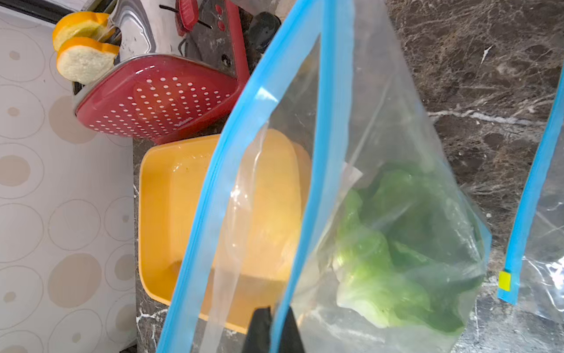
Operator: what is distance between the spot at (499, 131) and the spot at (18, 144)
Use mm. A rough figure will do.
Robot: approx. 806 millimetres
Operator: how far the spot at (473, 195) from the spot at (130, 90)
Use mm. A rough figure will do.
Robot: approx. 425 millimetres
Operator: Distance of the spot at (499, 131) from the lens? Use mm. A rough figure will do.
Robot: approx. 301 millimetres
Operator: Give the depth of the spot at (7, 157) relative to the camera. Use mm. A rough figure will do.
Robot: approx. 565 millimetres
